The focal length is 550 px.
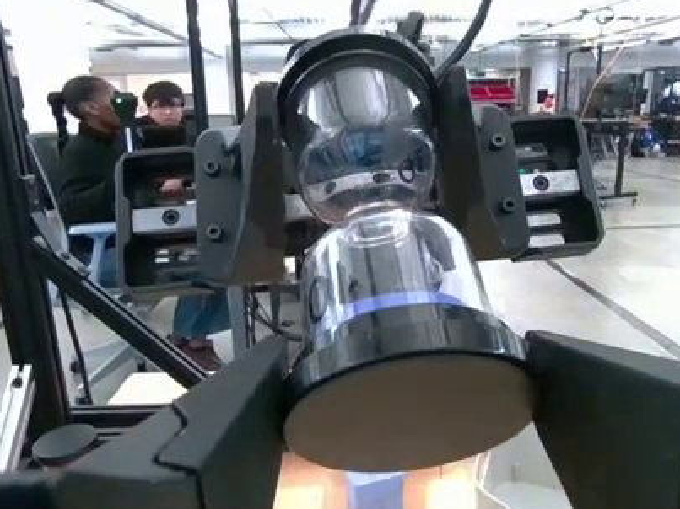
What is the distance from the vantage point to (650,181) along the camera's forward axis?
5.533 metres

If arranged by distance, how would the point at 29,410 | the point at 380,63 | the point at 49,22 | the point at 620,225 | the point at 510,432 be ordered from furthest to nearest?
the point at 620,225, the point at 49,22, the point at 29,410, the point at 380,63, the point at 510,432

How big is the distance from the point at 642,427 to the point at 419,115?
0.098 m

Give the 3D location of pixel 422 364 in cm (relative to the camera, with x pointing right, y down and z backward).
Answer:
(1.2, 1.6, -7.8)

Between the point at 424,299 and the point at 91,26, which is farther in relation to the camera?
the point at 91,26

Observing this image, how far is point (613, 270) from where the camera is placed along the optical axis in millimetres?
3763

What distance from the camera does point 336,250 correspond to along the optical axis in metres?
0.097

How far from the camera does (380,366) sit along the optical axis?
7.7cm

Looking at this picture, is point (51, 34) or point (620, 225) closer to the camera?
point (51, 34)

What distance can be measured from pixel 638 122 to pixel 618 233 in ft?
4.100

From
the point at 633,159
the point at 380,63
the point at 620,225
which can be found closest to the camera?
the point at 380,63

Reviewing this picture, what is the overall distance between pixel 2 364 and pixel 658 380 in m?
3.206

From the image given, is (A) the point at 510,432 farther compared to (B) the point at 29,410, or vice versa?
(B) the point at 29,410

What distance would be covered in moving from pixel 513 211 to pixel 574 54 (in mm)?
5690

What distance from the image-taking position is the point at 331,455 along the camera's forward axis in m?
0.096

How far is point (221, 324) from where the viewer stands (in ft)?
7.939

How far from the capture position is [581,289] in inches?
136.65

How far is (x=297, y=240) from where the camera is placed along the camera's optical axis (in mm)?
205

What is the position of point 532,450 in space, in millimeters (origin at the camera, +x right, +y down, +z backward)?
(179, 183, -498)

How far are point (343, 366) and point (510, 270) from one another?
157.37 inches

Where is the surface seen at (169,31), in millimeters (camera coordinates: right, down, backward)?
(-1367, -1800, -4491)

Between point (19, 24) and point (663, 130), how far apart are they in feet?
18.911

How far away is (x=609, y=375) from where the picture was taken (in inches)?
2.96
